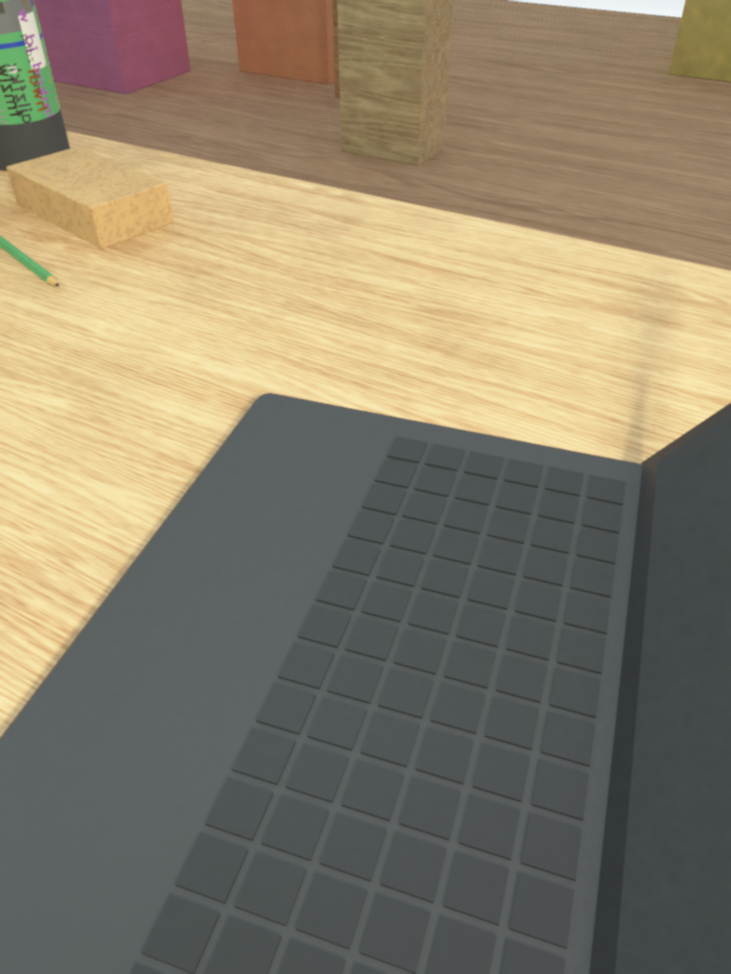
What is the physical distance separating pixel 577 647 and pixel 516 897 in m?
0.095

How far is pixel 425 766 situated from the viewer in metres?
0.256

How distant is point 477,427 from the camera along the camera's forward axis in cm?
41.4

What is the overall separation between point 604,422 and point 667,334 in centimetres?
10.9

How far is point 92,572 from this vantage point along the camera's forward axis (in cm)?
33.8

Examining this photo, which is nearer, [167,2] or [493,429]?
[493,429]

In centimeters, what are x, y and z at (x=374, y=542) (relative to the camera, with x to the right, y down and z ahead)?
(0.4, 2.4, 33.4)

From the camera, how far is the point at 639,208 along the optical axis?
2.164 m

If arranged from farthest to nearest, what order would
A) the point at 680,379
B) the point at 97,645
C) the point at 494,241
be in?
the point at 494,241 → the point at 680,379 → the point at 97,645

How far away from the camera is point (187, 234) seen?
600 millimetres

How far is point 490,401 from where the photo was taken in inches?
17.00

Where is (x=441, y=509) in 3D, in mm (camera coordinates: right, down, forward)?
(34, 10, 348)

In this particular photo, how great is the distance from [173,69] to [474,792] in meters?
3.548

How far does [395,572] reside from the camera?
32.0cm

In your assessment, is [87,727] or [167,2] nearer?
[87,727]

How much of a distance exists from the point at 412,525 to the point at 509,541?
0.042 meters

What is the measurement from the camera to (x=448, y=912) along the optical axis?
0.223 m
